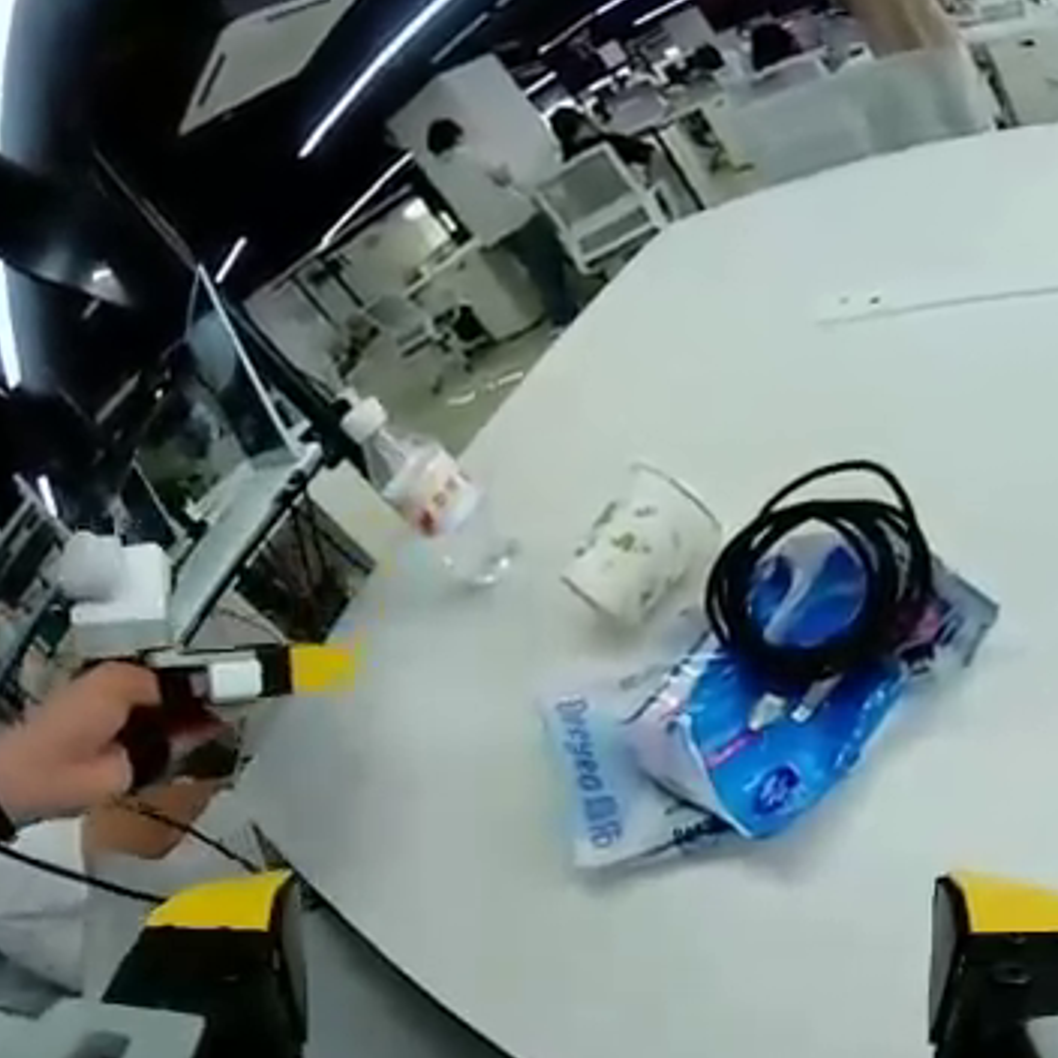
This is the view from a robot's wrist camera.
Hey, the place where the cup located at (x=653, y=530) is: how would the bottle located at (x=413, y=470) have to move to get there, in the camera's left/right, up/down and forward/back? (Unit: centimetres) Use signs: + is right and down and forward. Answer: (16, 6, -10)
For grasp planning: is the width of the bottle located at (x=413, y=470) more than 8 centimeters? Yes or no? Answer: no
Is the width of the cup located at (x=653, y=530) greater than 20 centimeters? Yes or no? Answer: no
